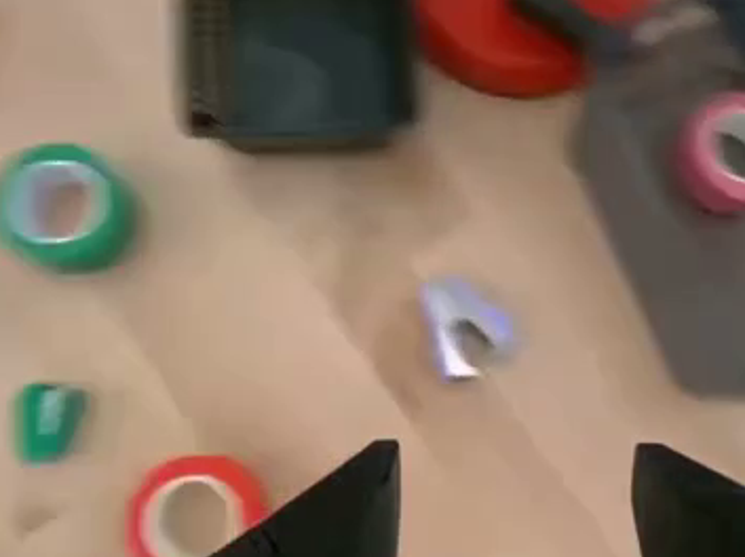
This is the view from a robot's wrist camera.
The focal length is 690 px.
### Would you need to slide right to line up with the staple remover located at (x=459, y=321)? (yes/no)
No

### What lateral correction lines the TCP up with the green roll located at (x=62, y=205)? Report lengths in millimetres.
217 mm left, roughly.

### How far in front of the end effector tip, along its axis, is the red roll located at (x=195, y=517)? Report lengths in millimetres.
Looks like 197 mm.

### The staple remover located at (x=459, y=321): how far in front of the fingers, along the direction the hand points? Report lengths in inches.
9.7 in.

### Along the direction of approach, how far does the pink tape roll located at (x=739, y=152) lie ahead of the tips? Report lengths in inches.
Something like 12.0 in.

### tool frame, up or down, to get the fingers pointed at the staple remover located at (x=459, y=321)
Go down.

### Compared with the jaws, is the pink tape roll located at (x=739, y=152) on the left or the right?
Should be right.

